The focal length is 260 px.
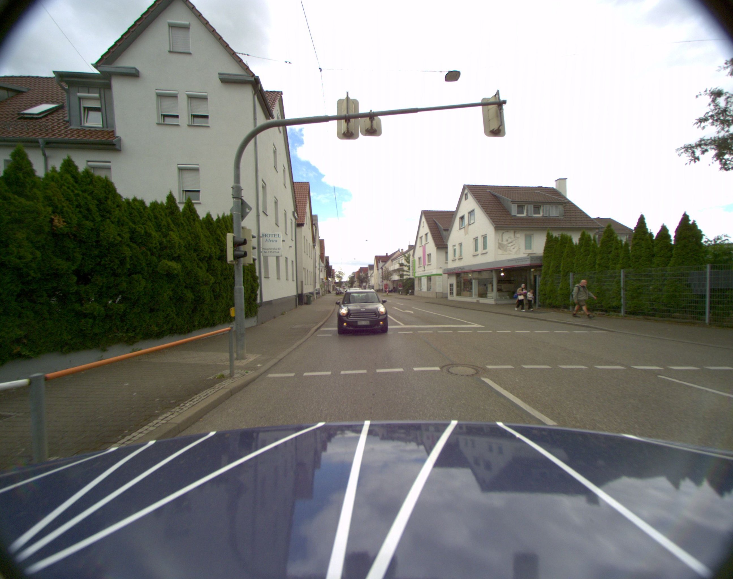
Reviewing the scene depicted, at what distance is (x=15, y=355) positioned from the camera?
3.94 metres

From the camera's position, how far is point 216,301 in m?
7.79

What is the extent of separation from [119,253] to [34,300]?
143cm

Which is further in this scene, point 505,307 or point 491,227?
point 491,227

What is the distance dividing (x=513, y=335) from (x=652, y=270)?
285 inches

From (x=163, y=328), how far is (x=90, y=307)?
59.8 inches

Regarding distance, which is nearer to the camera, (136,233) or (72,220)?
(72,220)

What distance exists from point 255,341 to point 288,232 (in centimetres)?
1045

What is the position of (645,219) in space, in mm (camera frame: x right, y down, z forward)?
(11731, -3063, 10875)

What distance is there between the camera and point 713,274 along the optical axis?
10342mm

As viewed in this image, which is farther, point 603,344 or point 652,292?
point 652,292

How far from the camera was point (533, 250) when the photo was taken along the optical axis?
69.7 ft

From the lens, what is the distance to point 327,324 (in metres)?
12.4

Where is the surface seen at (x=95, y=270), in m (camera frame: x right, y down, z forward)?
(-5.06, -0.41, 4.77)

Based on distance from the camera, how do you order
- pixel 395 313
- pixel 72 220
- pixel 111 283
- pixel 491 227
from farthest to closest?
pixel 491 227 > pixel 395 313 > pixel 111 283 > pixel 72 220

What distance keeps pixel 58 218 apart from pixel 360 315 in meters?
6.66

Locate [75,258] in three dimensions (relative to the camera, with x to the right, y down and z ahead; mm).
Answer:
(-5055, -580, 4443)

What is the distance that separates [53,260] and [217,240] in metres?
3.78

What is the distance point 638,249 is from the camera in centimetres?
1105

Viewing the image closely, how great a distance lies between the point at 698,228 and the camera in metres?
9.53

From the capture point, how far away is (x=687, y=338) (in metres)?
8.13

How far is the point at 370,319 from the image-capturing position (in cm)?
915

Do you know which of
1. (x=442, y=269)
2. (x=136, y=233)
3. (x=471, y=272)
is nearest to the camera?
(x=136, y=233)
